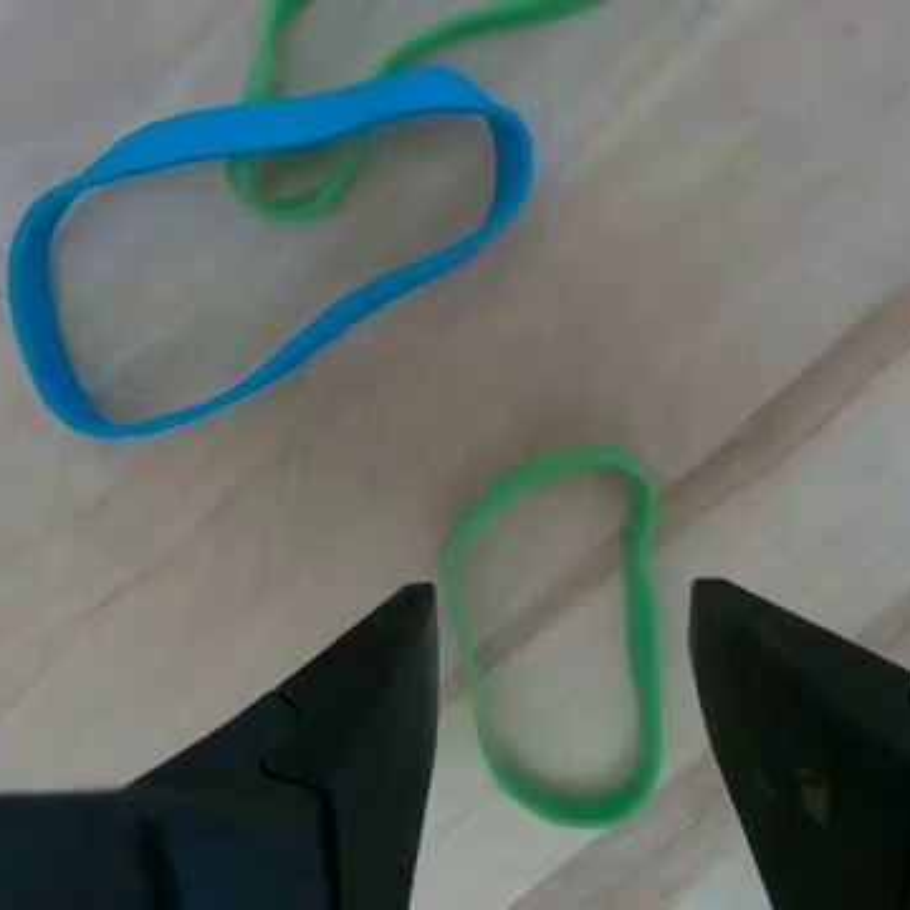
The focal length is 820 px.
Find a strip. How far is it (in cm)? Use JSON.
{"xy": [307, 122], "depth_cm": 10.1}
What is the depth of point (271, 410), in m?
0.117
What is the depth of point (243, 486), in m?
0.120
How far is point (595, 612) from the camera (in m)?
0.136
